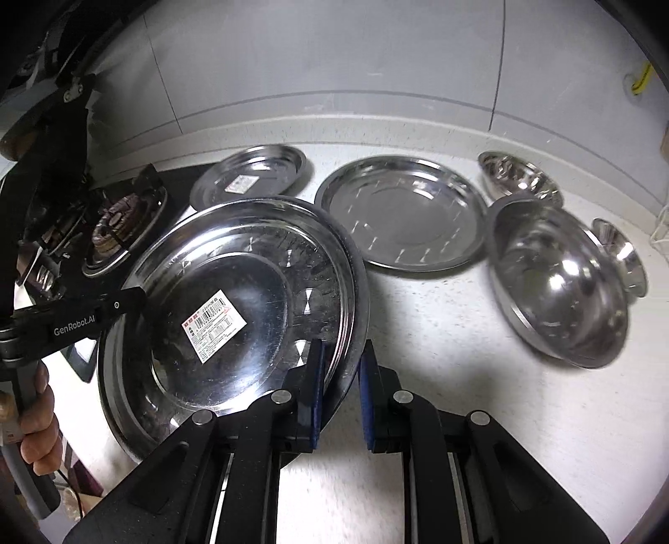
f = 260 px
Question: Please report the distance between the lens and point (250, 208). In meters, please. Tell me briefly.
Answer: From where the picture was taken, point (250, 208) is about 0.20 meters away.

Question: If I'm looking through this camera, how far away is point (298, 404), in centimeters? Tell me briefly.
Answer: Measured from the camera, point (298, 404) is 8 centimeters away.

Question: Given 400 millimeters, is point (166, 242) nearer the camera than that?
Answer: yes

